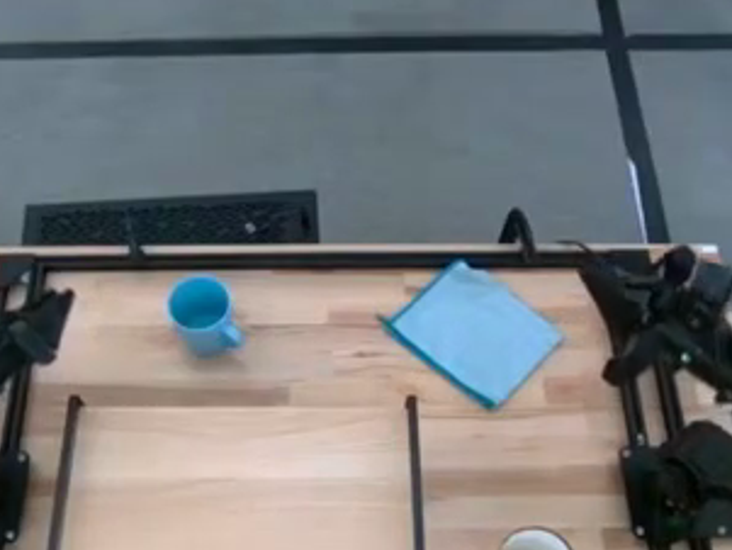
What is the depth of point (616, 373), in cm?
76.3
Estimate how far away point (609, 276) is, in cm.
81.1
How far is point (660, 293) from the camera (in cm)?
80.1
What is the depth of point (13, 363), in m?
0.913
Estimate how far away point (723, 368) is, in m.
0.775
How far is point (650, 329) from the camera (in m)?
0.747
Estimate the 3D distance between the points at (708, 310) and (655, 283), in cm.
8.6
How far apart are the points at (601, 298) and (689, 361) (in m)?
0.107
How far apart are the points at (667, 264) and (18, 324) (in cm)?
71.6
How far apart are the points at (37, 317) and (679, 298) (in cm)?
70.2
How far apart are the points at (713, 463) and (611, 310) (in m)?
0.241
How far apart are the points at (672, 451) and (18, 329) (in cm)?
76.5
